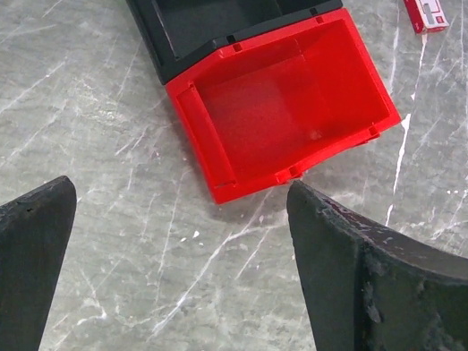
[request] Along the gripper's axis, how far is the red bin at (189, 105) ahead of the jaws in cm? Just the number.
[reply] 15.9
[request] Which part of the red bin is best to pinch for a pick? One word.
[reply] Rim
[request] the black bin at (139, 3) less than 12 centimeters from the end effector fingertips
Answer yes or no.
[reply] No.
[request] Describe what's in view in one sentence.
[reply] An empty red plastic bin sits against a black bin on a grey marbled surface, with part of a small red box at the top right and dark gripper fingers at the lower edges.
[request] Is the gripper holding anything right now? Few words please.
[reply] No, nothing between the fingers.
